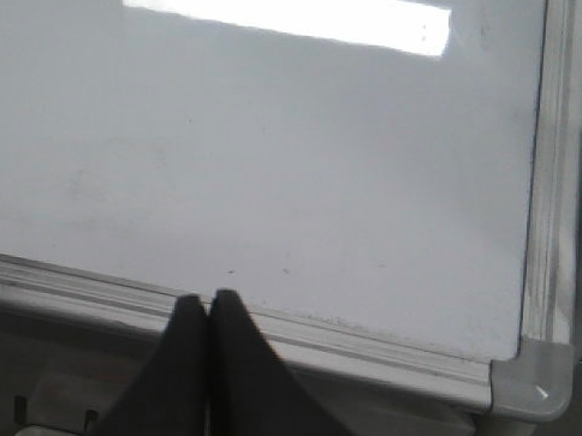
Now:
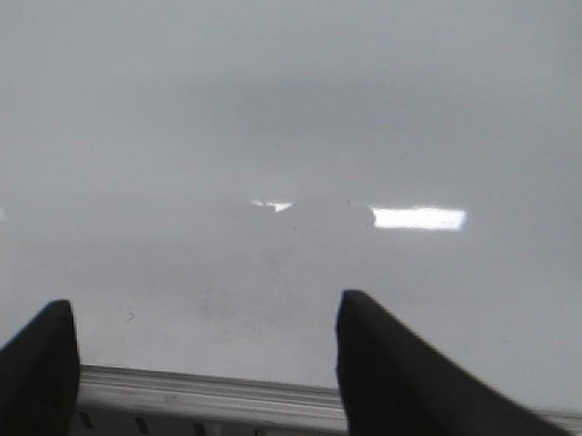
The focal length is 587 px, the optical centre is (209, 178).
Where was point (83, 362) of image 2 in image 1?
out of view
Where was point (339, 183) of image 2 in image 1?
[244, 81]
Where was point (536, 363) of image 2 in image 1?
[409, 289]
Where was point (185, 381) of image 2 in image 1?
[31, 269]
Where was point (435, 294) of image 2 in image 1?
[320, 206]
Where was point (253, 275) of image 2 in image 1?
[136, 160]
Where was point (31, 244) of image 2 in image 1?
out of view
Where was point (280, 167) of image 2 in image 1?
[188, 55]
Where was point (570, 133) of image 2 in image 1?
[460, 73]
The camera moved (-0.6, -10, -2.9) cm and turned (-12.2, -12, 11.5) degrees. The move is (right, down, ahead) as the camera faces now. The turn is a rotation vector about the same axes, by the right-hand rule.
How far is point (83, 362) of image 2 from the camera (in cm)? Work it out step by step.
Match in image 1: out of view, so can't triangulate
Estimated depth ≈ 28.3 cm
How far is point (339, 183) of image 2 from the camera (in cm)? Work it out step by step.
Match in image 1: (244, 81)
Lens distortion: small
Corrected for the turn = (244, 81) rotated by (12.2, 12, -11.5) degrees = (341, -78)
Disparity in y = -78 − 183 = -261 px
Pixels from centre = -78 − 178 = -256 px
Depth = (focal length × move down − pixels from centre × move ahead) / disparity = (587 × (-10) − (-256) × (-2.9)) / (-261) = (-5870 − 742.4) / (-261) = -6612.4 / (-261) = 25.3 cm
